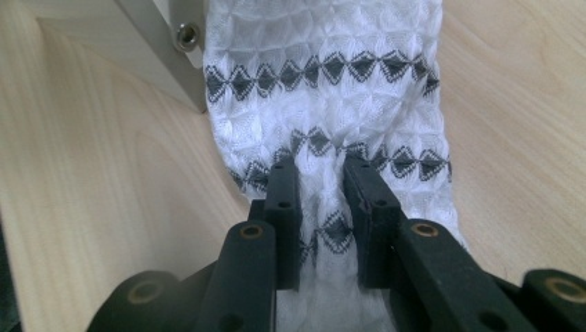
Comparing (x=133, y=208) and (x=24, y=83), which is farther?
(x=24, y=83)

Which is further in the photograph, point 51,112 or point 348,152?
point 51,112

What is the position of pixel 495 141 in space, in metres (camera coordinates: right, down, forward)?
(0.084, -0.010, 0.123)

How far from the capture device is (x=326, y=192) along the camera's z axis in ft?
0.305

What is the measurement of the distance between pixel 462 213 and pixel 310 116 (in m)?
0.067

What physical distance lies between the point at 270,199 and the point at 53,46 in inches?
7.06

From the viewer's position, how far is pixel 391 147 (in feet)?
0.333

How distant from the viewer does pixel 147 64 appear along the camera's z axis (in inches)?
4.81

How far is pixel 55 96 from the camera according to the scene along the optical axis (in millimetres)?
158

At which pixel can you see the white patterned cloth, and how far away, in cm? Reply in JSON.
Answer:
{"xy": [325, 89], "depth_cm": 10.4}

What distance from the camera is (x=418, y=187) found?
0.097 metres

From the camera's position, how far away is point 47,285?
0.122 metres

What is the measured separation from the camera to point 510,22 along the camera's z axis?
0.143m

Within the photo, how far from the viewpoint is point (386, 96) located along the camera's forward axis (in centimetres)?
10.0

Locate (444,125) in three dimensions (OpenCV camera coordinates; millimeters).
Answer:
(61, -16, 121)

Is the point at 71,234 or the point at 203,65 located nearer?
the point at 203,65

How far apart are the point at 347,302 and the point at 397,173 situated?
43mm

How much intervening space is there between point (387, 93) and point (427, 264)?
60mm
